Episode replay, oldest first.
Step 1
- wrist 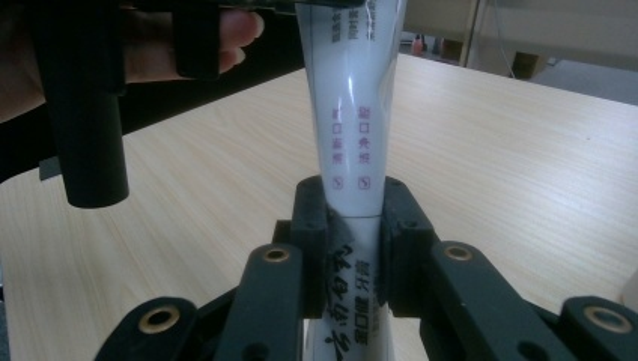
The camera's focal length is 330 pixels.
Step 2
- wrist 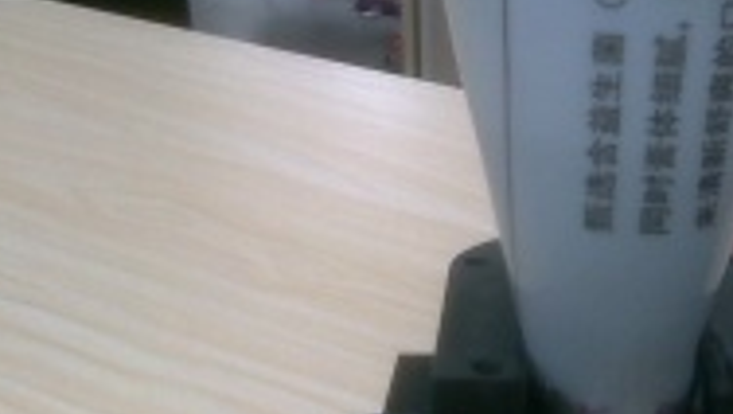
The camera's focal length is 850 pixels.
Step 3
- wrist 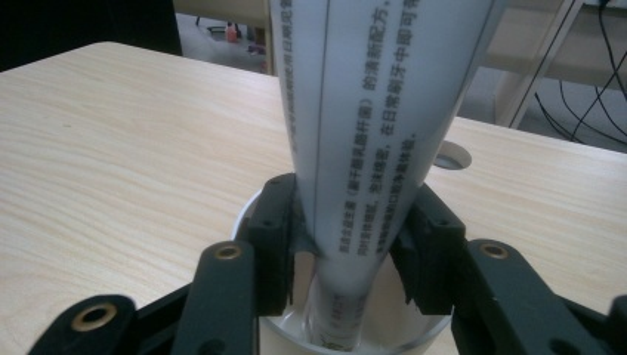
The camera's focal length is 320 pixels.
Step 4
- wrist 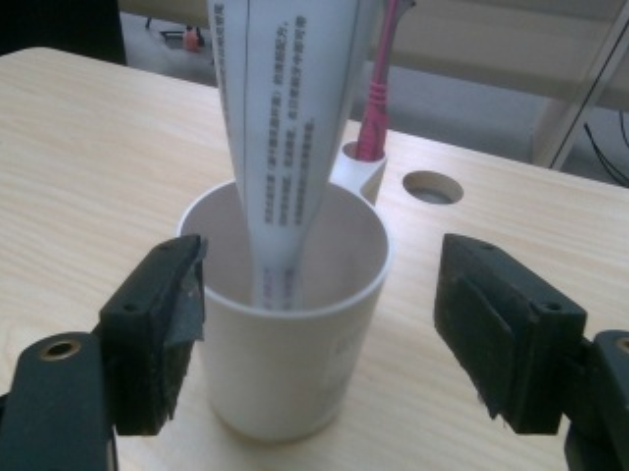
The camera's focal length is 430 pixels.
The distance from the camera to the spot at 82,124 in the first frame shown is 150 mm.
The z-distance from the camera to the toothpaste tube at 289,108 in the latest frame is 102 mm.
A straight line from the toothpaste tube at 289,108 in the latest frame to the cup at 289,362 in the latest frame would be 81 mm long.
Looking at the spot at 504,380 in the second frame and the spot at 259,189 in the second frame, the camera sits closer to the spot at 504,380 in the second frame.
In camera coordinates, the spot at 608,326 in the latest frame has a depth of 263 mm.
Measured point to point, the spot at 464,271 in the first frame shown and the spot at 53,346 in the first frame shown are 252 mm apart.
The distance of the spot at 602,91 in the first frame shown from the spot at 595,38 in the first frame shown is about 617 mm.
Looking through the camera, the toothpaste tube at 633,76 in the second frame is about 55 mm away.
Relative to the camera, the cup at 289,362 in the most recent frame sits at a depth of 140 mm.
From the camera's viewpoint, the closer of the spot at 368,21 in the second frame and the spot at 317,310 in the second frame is the spot at 317,310 in the second frame.
